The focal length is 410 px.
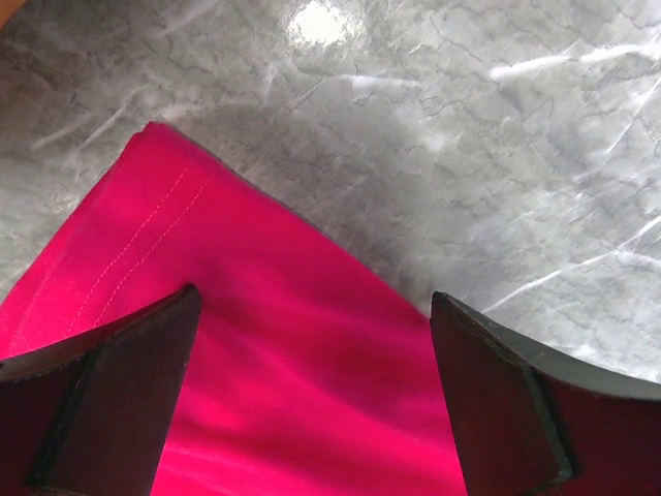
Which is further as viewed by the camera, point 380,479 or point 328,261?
point 380,479

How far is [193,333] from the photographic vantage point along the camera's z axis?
0.14 metres

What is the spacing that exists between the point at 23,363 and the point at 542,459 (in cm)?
9.9

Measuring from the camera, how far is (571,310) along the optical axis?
160 mm

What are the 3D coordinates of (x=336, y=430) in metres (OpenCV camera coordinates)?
(0.003, 0.075, 0.169)

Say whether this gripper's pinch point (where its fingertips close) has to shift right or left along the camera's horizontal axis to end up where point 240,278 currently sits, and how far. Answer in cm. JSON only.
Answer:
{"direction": "left", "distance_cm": 2.6}

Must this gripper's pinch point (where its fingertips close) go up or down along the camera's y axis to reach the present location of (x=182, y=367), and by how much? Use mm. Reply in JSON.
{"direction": "down", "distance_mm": 21}

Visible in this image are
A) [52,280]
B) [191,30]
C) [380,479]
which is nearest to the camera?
[191,30]

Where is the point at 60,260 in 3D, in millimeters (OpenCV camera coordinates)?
(-95, 4, 142)

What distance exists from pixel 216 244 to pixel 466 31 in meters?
0.10

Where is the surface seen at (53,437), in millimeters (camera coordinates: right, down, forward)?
(-50, 34, 73)

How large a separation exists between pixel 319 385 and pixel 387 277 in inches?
2.04

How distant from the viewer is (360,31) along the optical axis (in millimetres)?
121

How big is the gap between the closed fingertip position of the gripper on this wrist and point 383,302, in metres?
0.03

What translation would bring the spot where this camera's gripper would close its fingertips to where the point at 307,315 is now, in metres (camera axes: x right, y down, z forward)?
(-0.002, 0.007, 0.003)

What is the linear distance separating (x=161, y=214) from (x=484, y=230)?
0.11m

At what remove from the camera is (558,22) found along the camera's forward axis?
12.1 cm

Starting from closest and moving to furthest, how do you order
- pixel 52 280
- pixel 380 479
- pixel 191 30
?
pixel 191 30 < pixel 52 280 < pixel 380 479

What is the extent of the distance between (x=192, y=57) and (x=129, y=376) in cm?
9.3

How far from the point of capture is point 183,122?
0.13 m

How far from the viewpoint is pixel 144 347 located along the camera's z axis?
10.7 centimetres

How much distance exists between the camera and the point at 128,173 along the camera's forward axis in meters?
0.13

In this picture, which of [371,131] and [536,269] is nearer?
[371,131]

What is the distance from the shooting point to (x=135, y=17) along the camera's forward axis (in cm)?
11.8

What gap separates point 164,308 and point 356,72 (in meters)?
0.09

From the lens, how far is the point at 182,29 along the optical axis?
0.392 ft
